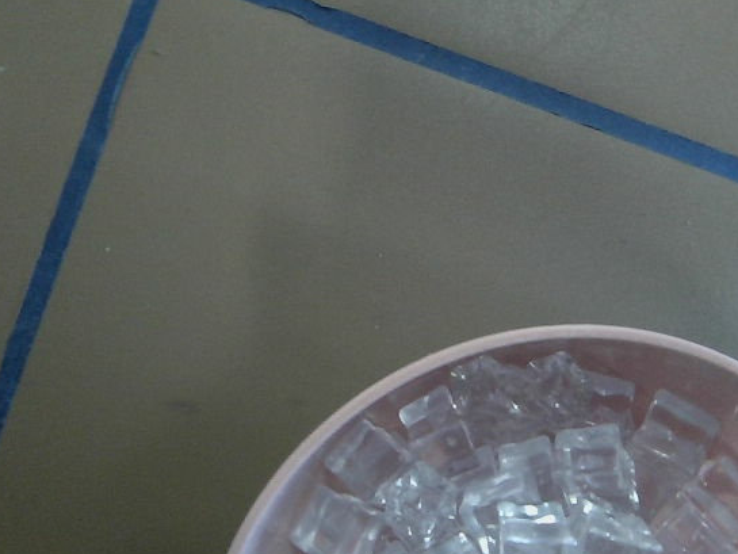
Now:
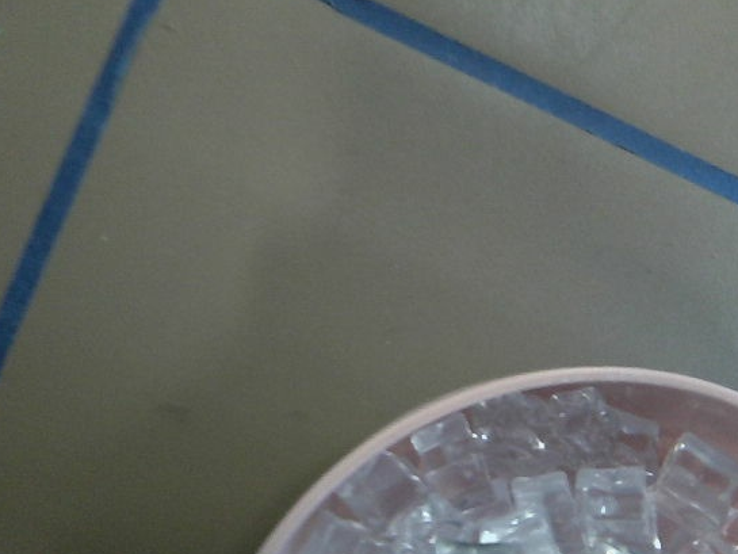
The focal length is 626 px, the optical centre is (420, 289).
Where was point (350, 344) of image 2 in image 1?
[342, 332]
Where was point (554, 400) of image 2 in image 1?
[531, 367]
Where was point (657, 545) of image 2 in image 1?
[635, 498]
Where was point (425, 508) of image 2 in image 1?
[412, 477]
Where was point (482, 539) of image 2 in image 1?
[466, 501]
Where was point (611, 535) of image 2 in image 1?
[592, 492]
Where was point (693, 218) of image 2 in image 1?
[663, 188]
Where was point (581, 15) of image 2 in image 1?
[538, 4]
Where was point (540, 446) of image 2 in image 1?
[516, 409]
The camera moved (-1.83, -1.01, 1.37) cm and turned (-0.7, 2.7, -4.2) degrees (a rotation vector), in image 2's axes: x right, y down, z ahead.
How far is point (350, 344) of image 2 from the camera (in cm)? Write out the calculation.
Match in image 1: (342, 332)
Lens distortion: small
With the camera's turn undone = (342, 332) rotated by (0.7, -2.7, 4.2) degrees = (309, 318)
Shift in x = 309 - 350 = -41 px
Pixels from centre = 309 - 420 = -111 px
Depth = (focal length · move right - pixels from centre · move ahead) / shift = (626 · (-1.83) - (-111) · 1.37) / (-41) = (-1145.58 - (-152.07)) / (-41) = -993.51 / (-41) = 24.2 cm
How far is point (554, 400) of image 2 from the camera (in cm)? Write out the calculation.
Match in image 1: (531, 367)
Lens distortion: small
With the camera's turn undone = (531, 367) rotated by (0.7, -2.7, 4.2) degrees = (495, 366)
Shift in x = 495 - 554 = -59 px
Pixels from centre = 495 - 420 = 75 px
Depth = (focal length · move right - pixels from centre · move ahead) / shift = (626 · (-1.83) - 75 · 1.37) / (-59) = (-1145.58 - 102.75) / (-59) = -1248.33 / (-59) = 21.2 cm
